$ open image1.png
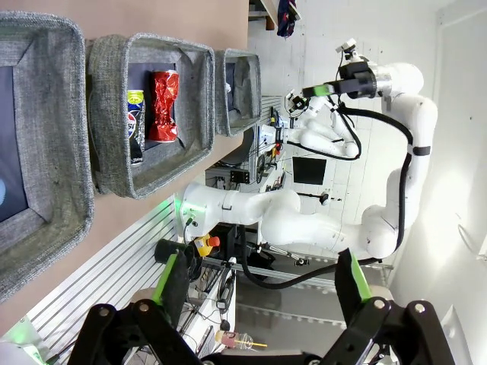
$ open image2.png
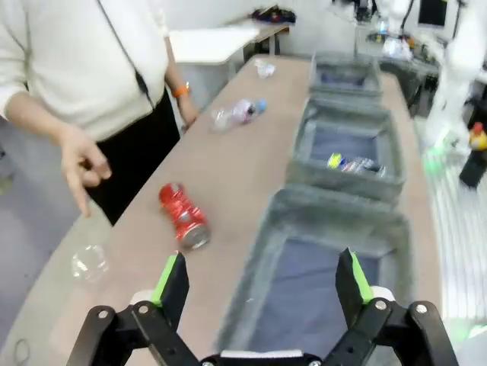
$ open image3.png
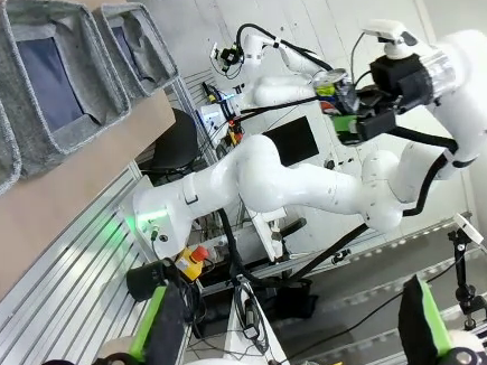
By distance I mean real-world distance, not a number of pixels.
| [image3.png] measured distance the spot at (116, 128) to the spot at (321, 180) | 0.47 m |
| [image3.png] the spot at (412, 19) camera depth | 3.27 m |
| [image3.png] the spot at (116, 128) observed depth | 0.79 m |
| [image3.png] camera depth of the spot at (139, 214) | 1.02 m |
